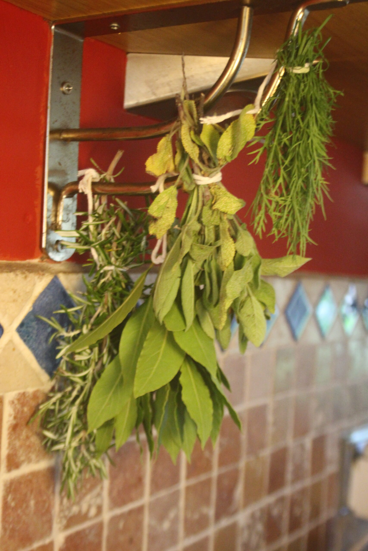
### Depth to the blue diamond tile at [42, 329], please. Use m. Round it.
approx. 0.79 m

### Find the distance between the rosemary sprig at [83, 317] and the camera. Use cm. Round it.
approx. 78 cm

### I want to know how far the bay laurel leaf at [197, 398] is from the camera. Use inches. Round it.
approx. 28 in

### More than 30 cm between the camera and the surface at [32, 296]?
yes

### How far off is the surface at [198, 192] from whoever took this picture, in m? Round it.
approx. 0.66 m

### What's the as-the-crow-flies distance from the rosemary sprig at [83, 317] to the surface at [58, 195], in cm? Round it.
approx. 12 cm

